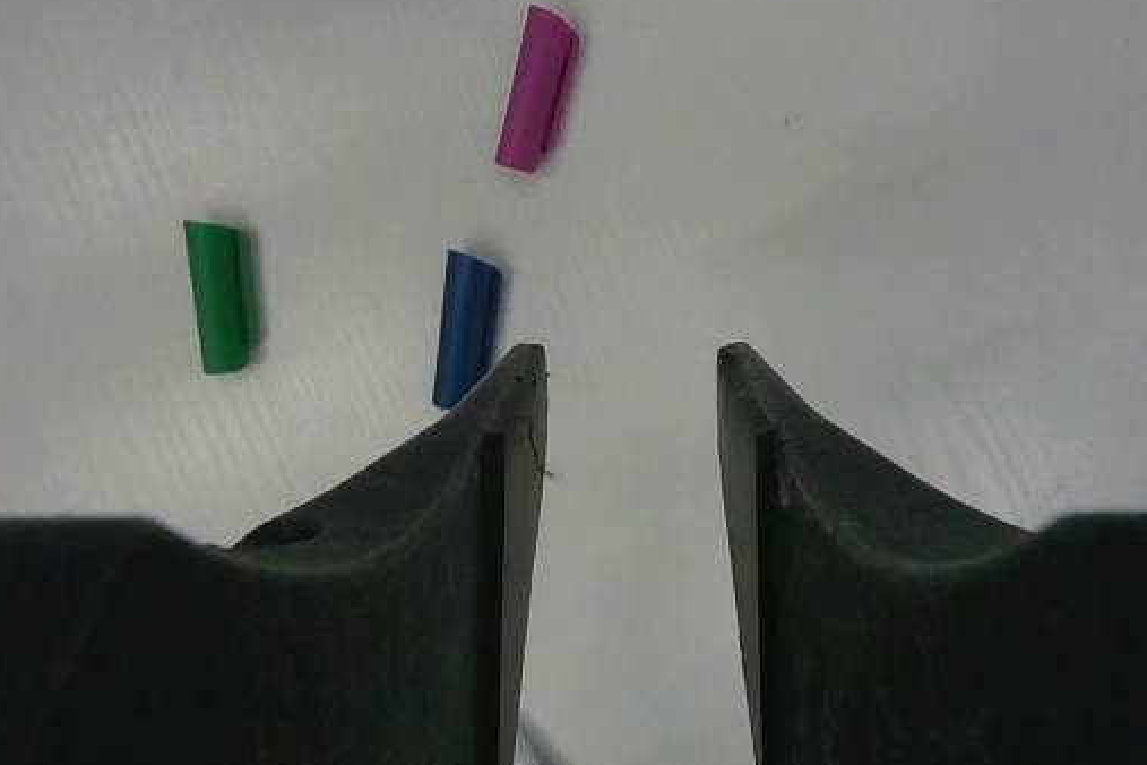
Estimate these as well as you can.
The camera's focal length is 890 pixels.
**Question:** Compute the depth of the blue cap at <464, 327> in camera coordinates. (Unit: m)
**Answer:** Approx. 0.232 m

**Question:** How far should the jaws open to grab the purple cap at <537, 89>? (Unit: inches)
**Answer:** Approx. 0.6 in

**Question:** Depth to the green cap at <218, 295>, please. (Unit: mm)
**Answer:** Approx. 235 mm

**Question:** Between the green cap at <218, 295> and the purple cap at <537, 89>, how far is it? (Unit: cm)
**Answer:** Approx. 10.1 cm

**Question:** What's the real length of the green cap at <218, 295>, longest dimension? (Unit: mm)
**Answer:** Approx. 40 mm

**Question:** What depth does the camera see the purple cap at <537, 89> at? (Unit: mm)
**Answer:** Approx. 228 mm

